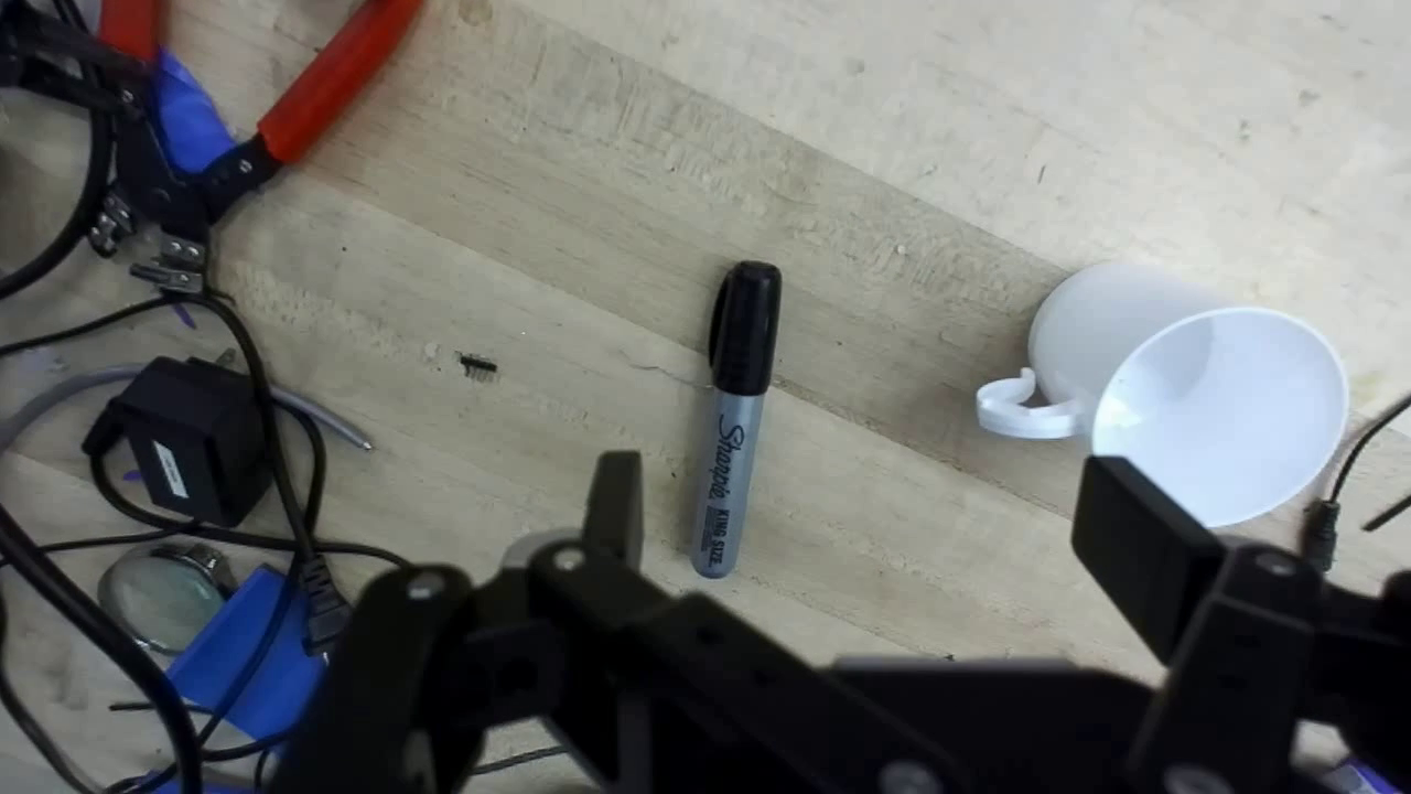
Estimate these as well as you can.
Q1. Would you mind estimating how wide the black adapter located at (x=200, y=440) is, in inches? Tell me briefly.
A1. The estimated width of the black adapter located at (x=200, y=440) is 2.8 in.

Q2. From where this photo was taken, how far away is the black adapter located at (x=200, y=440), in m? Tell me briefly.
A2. Looking through the camera, the black adapter located at (x=200, y=440) is about 0.309 m away.

